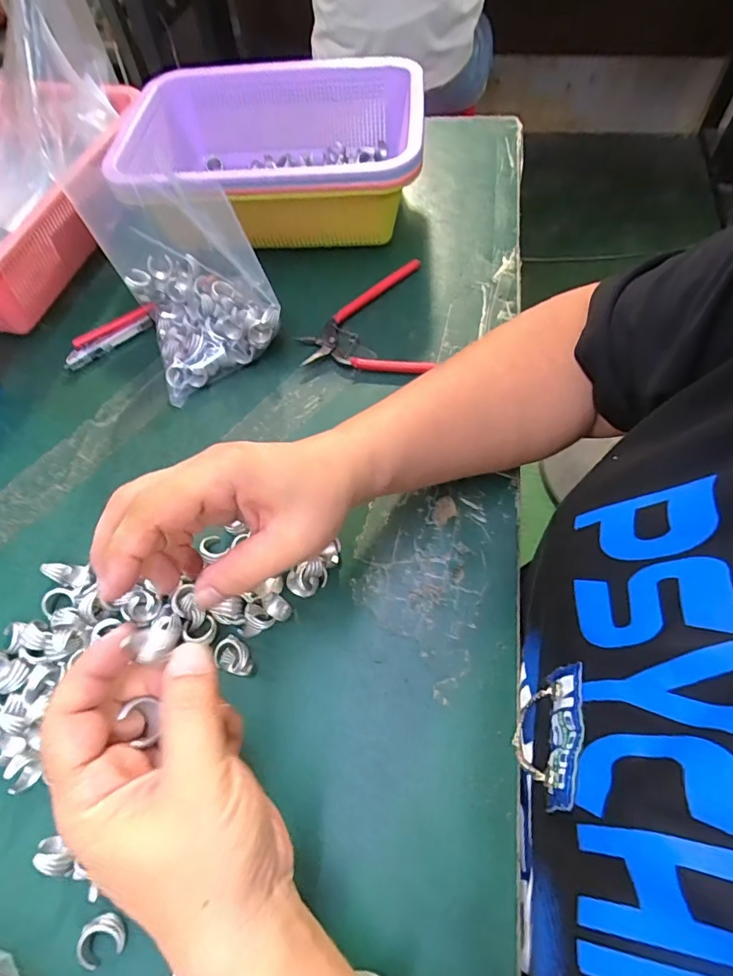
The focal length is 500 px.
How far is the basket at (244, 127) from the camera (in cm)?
47.0
